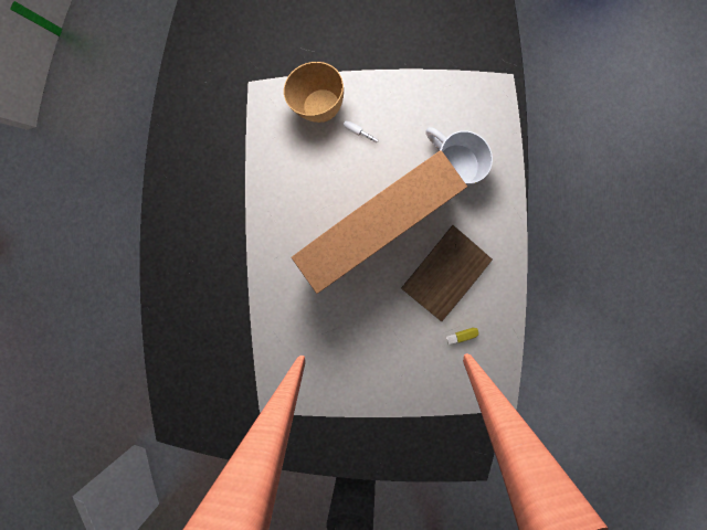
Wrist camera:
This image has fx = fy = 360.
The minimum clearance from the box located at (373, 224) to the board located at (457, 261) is 0.035 m.
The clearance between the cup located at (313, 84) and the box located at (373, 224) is 0.138 m.
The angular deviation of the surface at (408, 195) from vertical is 90 deg.
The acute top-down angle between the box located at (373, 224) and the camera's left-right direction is 36 deg.
